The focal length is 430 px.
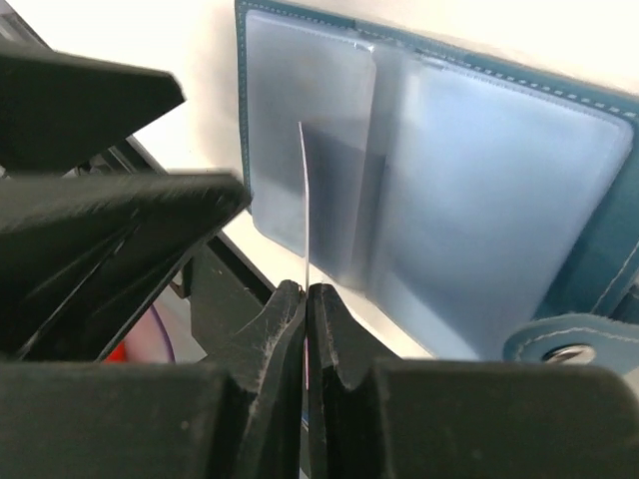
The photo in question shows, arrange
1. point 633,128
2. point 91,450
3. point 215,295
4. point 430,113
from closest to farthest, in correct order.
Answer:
point 91,450 → point 633,128 → point 430,113 → point 215,295

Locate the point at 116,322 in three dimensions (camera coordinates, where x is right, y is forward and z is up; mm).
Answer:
(-64, 134, -26)

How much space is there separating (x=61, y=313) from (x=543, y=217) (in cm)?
13.5

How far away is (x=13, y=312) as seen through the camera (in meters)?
0.116

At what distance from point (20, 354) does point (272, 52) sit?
126mm

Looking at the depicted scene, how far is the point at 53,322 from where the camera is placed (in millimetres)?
124

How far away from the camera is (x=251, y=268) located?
0.280 metres

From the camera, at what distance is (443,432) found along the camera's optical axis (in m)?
0.031

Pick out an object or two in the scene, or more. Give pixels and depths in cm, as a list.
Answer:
- credit card (307, 220): 18.0 cm
- teal card holder (503, 190): 11.1 cm

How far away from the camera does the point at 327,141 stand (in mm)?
154

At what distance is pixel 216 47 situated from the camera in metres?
0.196

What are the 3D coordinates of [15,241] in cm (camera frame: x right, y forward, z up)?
(-7.5, 10.4, -0.1)

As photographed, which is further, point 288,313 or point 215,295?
point 215,295

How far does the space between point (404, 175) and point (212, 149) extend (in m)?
0.137

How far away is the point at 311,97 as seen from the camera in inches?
5.94

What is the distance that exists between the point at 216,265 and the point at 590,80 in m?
0.245

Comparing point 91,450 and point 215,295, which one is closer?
point 91,450

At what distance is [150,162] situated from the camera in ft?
1.002
